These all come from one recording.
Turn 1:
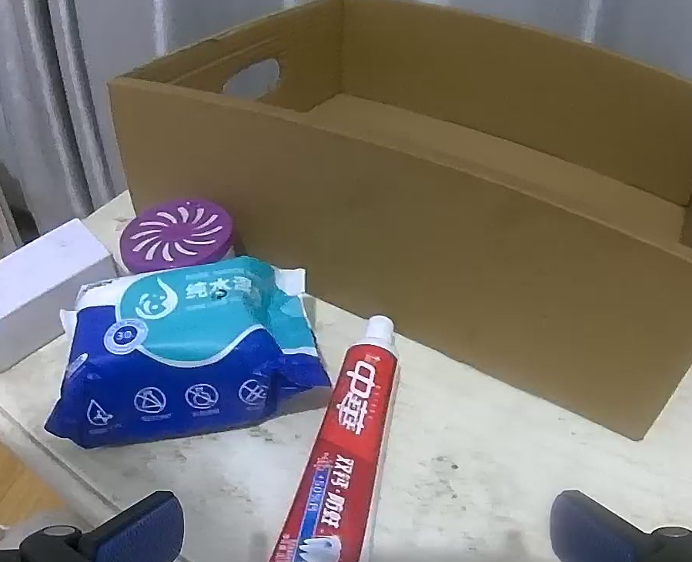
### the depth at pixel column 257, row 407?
26.5 centimeters.

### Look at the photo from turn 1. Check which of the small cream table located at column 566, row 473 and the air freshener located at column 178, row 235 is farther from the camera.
The air freshener.

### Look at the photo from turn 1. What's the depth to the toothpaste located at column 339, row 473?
24.4 centimeters.

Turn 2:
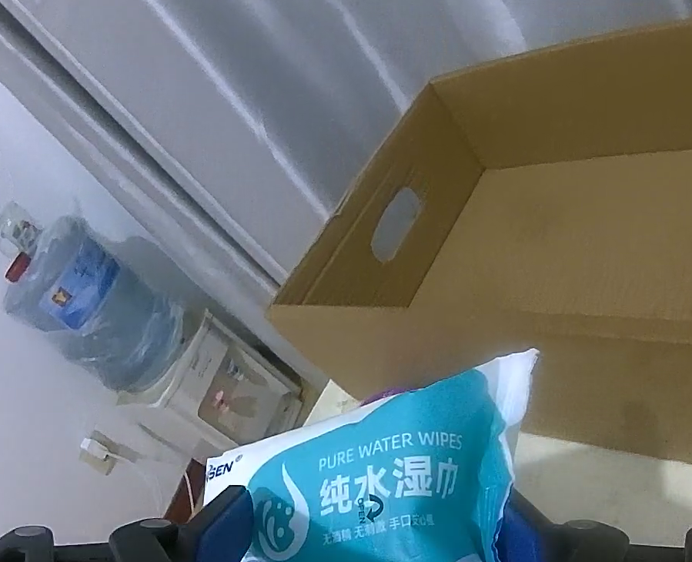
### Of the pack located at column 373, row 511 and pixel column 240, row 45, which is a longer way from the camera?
Pixel column 240, row 45.

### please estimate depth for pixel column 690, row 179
39.7 centimeters.

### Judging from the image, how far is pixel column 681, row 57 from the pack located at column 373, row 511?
41.3 centimeters.

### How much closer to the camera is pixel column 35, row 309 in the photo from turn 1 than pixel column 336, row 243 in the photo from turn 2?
14.8 centimeters.

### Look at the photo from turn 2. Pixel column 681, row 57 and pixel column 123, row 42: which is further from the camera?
Pixel column 123, row 42.

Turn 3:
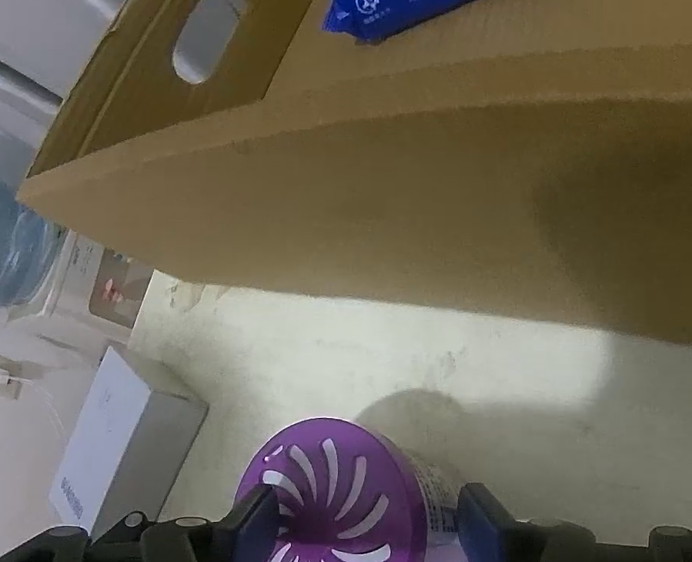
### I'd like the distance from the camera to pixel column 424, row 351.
21.0 centimeters.

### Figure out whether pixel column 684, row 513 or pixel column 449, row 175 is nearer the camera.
Pixel column 449, row 175.

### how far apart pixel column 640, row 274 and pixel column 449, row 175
5.1 centimeters.

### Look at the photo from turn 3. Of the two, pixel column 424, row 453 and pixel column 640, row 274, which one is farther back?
Pixel column 424, row 453.

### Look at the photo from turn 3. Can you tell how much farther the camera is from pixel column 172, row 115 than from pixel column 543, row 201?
20.8 centimeters.

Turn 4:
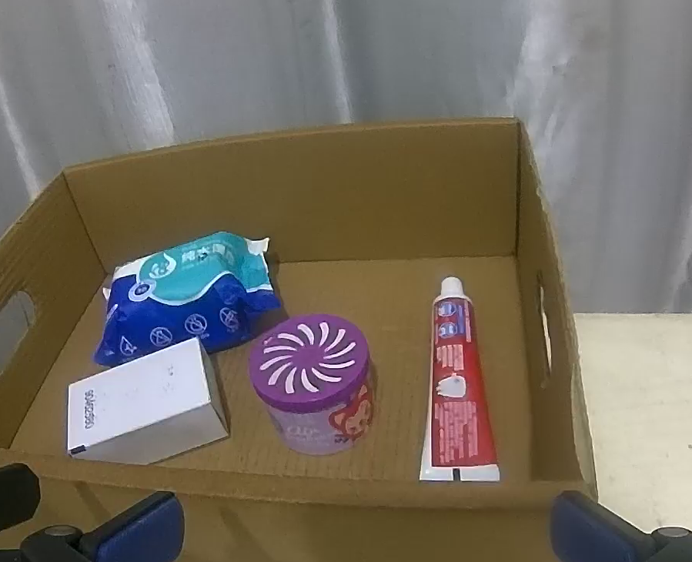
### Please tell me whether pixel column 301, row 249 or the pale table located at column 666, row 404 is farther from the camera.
Pixel column 301, row 249.

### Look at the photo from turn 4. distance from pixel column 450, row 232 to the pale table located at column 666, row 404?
20.6 centimeters.

